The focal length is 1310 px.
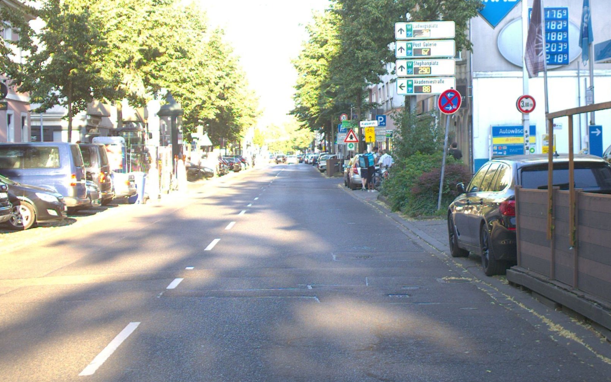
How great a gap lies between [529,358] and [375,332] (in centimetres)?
176

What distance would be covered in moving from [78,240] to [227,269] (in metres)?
8.34

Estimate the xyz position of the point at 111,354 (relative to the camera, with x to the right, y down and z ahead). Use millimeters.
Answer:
(-1484, 1239, 10037)

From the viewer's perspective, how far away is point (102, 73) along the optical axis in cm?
4405

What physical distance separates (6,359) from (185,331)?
6.11ft

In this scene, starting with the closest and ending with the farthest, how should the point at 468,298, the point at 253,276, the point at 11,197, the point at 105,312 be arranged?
the point at 105,312 < the point at 468,298 < the point at 253,276 < the point at 11,197

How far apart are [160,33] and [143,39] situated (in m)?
0.79

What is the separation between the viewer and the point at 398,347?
1055cm

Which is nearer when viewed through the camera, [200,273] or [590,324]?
[590,324]

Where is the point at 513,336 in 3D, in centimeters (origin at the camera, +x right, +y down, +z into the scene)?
(179, 124, 1127)

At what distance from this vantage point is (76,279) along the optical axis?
17.0 m

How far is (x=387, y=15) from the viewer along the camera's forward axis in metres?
39.6

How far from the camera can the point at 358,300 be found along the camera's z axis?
1378 cm

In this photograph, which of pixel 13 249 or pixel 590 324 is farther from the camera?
pixel 13 249

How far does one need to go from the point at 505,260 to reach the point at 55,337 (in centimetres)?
659

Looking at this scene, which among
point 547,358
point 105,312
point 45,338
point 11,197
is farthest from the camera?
point 11,197

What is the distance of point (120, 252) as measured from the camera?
21373 millimetres

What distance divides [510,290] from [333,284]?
82.1 inches

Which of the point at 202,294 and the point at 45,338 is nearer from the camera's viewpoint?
the point at 45,338

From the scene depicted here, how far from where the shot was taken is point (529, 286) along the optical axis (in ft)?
47.9

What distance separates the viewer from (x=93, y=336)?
37.1 ft

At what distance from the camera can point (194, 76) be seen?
57480mm

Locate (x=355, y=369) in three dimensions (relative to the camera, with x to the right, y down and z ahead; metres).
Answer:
(0.35, 1.26, 9.29)
